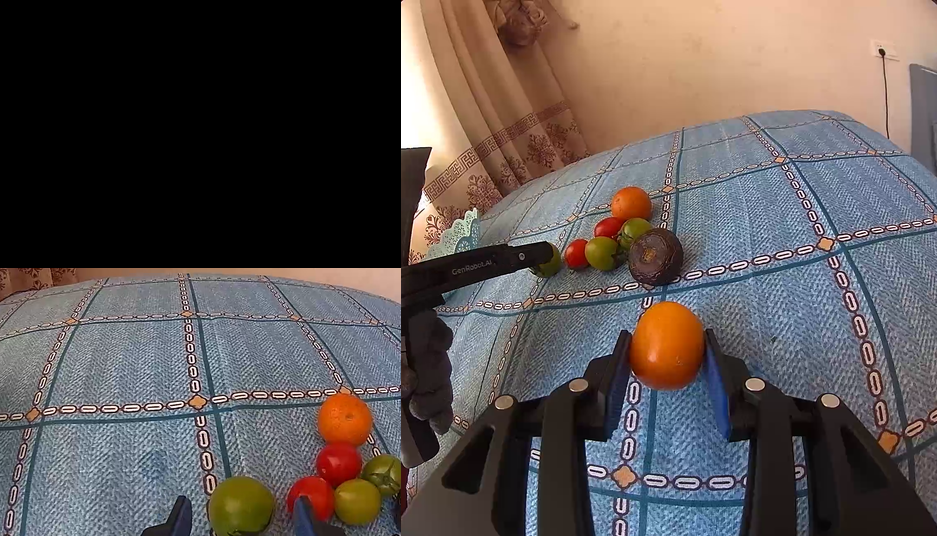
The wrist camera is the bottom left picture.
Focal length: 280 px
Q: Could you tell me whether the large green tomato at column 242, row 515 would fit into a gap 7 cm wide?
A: yes
